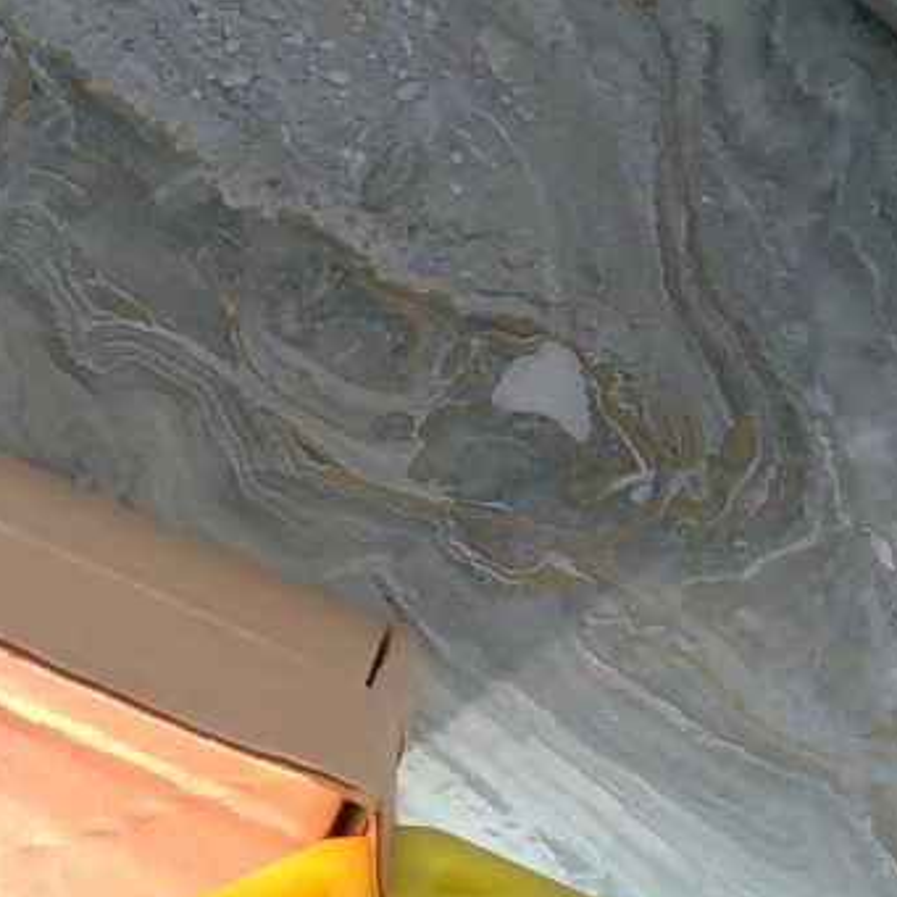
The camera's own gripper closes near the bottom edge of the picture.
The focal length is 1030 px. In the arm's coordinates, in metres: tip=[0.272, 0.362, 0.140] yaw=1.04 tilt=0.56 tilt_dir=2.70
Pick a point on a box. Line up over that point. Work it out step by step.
Box: pixel (11, 703)
Spot straight below the gripper: (410, 741)
Offset right in the image ≈ -0.038 m
Offset up in the image ≈ 0.017 m
Image right, in the arm's axes = (cos(yaw), sin(yaw)) = (cos(1.04), sin(1.04)) = (0.506, 0.862)
Image up, in the arm's axes = (-sin(yaw), cos(yaw)) = (-0.862, 0.506)
Move = offset right × image right + offset up × image up = -0.038 × (0.506, 0.862) + 0.017 × (-0.862, 0.506) = (-0.034, -0.024) m
Goal = tip + move = (0.272, 0.362) + (-0.034, -0.024) = (0.238, 0.338) m
Distance to move = √((-0.034)² + (-0.024)²) = 0.042 m
Lined up before the move (within 0.02 m)? 0.042 ≥ 0.02, so no
